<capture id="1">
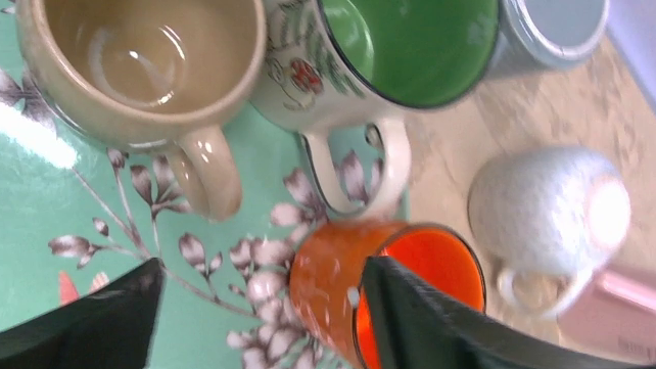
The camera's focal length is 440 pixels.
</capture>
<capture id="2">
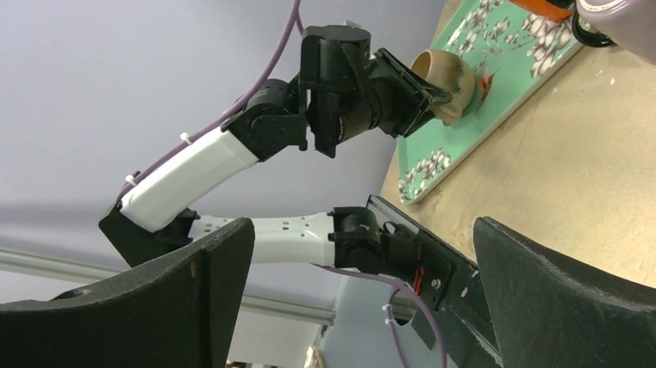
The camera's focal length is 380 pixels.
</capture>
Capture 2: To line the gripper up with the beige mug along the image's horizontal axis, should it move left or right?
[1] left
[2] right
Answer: [2] right
